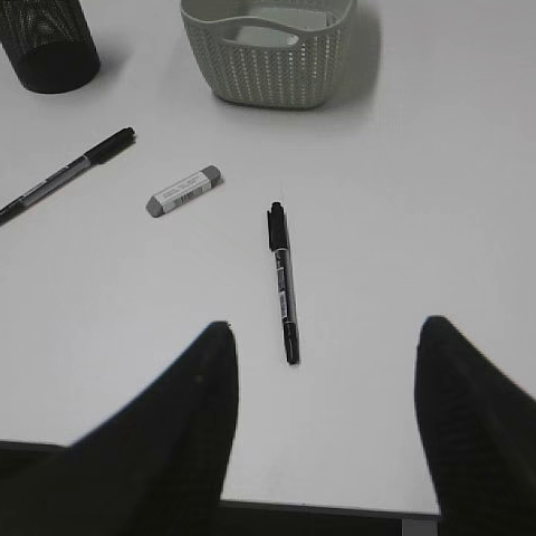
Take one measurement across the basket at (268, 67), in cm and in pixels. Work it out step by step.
Real size ≈ 13.6 cm
Edges: (194, 55), (347, 55)
Size in pixels = 347 - 194 = 153 px
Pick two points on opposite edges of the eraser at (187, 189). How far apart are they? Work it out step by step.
Real size ≈ 6.8 cm
Edges: (147, 211), (220, 171)
Size in pixels = √((220 - 147)² + (211 - 171)²) = 83 px
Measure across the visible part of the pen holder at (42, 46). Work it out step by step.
Real size ≈ 7.5 cm
Edges: (6, 52), (86, 24)
Size in pixels = √((86 - 6)² + (52 - 24)²) = 85 px
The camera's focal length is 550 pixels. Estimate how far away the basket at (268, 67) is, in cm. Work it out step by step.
Depth = focal length · real size / size in pixels = 550 · 13.6 / 153 = 48.9 cm
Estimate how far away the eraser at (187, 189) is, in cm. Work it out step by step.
Depth = focal length · real size / size in pixels = 550 · 6.8 / 83 = 45.1 cm
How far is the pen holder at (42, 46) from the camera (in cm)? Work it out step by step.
Depth = focal length · real size / size in pixels = 550 · 7.5 / 85 = 48.5 cm
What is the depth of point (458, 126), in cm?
51.7
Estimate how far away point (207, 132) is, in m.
0.503
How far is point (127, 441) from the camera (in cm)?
7.5
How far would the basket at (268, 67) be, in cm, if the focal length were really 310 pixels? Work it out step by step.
Depth = focal length · real size / size in pixels = 310 · 13.6 / 153 = 27.6 cm
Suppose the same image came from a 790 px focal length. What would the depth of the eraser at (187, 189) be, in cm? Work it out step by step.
Depth = focal length · real size / size in pixels = 790 · 6.8 / 83 = 64.7 cm
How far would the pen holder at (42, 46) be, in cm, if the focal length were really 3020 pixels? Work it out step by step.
Depth = focal length · real size / size in pixels = 3020 · 7.5 / 85 = 266.5 cm
